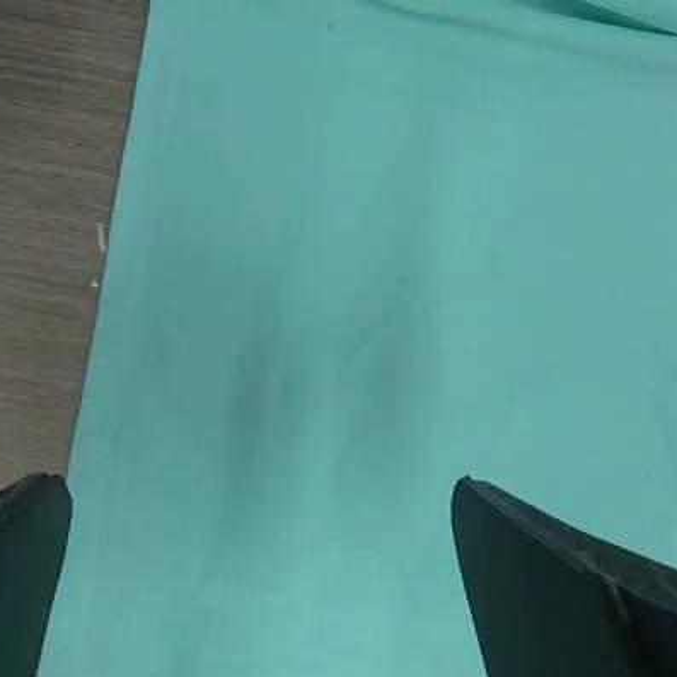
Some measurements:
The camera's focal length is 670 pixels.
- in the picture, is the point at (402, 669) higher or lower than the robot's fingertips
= lower
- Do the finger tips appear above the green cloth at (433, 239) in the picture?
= no
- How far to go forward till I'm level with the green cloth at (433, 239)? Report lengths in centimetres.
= 13.2
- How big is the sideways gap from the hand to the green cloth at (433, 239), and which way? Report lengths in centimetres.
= right: 6.5
